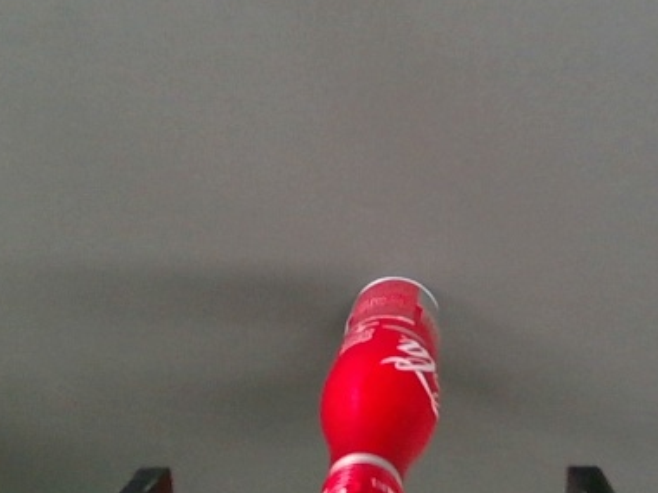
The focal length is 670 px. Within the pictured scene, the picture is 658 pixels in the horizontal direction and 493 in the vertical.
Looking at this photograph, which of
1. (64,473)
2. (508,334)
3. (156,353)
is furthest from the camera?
(64,473)

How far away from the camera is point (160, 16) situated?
35.7cm

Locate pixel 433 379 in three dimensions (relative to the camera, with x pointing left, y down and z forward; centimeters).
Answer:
(-4.2, 5.4, 26.5)

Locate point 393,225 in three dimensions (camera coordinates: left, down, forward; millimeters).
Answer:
(-37, -12, 369)

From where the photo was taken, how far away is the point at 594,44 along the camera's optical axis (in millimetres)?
329

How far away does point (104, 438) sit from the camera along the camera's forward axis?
1.412ft

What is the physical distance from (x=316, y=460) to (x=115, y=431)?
0.412ft

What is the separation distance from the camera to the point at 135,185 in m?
0.384

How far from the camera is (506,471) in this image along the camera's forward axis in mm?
401

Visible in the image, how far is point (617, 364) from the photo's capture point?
14.69 inches

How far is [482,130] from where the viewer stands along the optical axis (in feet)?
1.145

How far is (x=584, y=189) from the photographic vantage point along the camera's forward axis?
349 millimetres

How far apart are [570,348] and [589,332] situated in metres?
0.014

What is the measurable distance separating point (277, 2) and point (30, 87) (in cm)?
14.2

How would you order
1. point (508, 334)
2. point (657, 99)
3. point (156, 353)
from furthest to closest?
point (156, 353) → point (508, 334) → point (657, 99)

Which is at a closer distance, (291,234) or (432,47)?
(432,47)

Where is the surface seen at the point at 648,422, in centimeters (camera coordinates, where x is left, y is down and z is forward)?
(-19.1, 10.6, 38.0)

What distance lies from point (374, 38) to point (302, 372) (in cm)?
19.5

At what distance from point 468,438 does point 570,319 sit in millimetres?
97

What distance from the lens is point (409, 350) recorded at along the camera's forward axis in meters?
0.270

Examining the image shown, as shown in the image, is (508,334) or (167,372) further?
(167,372)

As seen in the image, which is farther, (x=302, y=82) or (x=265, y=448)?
(x=265, y=448)

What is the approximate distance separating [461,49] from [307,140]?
0.095 m
